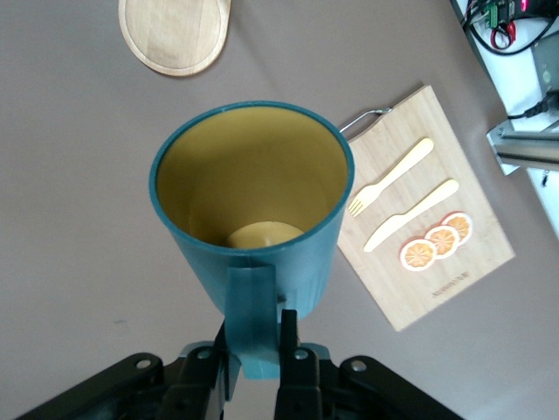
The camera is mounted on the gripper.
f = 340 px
(1) The point at (431, 282) closer than 1000 mm to the lens? (yes/no)
Solution: yes
(2) distance from the point at (105, 35) to the point at (300, 82)? I need it in mm. Leave out the unit.
Solution: 268
(3) Which lies at a shorter distance from the camera: the point at (493, 73) or the point at (88, 33)?
Solution: point at (88, 33)
